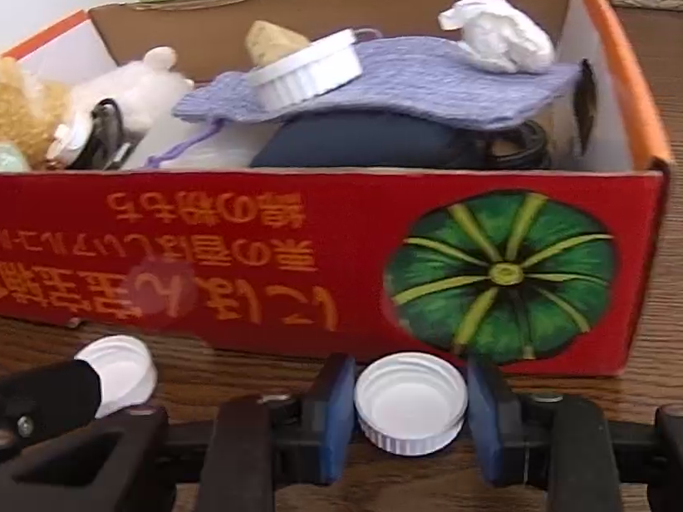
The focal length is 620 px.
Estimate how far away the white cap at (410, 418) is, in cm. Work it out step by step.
Real size ≈ 2.2 cm
Edges: (410, 352), (410, 456)
Apparent size = 456 - 352 = 104 px
Distance from the camera = focal length · real size / apparent size = 620 · 2.2 / 104 = 13.1 cm
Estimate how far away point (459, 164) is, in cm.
17.1
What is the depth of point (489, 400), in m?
0.107
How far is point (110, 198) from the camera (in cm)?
15.9
